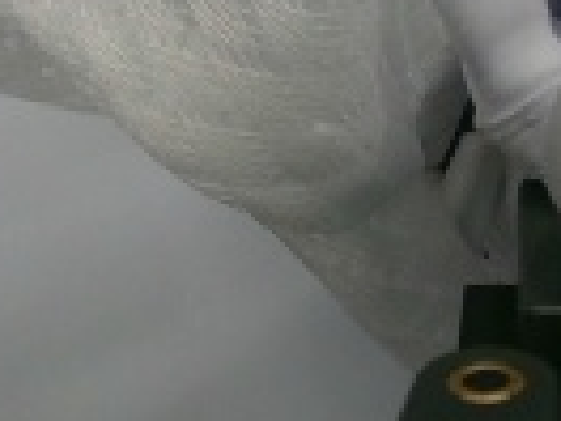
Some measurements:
> Guess how far the spot at pixel [112, 227] is from the lens. (Unit: centimetres) Answer in a sentence.
It's roughly 21.1cm from the lens.
> what is distance of the spot at pixel [14, 384] to the camera
(Unit: centimetres) Answer in a sentence.
I'd estimate 20.1cm.
> The spot at pixel [14, 223] is it farther from camera than the spot at pixel [499, 397]? True or false?
true
> The spot at pixel [14, 384] from the spot at pixel [78, 248], distance, in centimetres? Tell me briefly.
Roughly 2.9cm.
